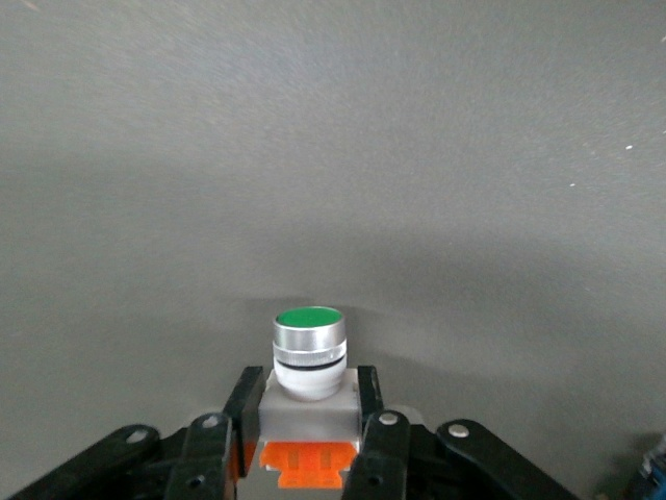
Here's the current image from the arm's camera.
which farther the white-grey button located at (309,353) vs the spot at pixel (393,400): spot at pixel (393,400)
the spot at pixel (273,413) vs the spot at pixel (609,284) farther: spot at pixel (609,284)
measured depth of the spot at pixel (362,469) (millimeters): 89
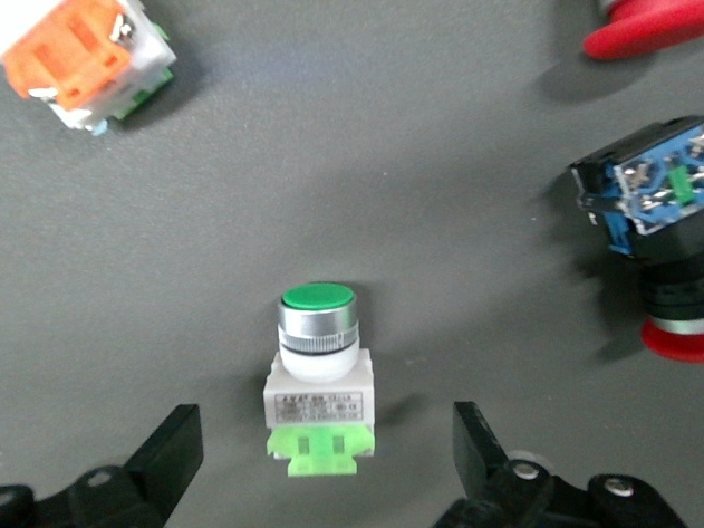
which farther the red button located at (654,30) vs the spot at pixel (269,457): spot at pixel (269,457)
the spot at pixel (687,165) vs the spot at pixel (591,229) farther: spot at pixel (591,229)
measured depth of the spot at pixel (220,64) (millimeters): 142
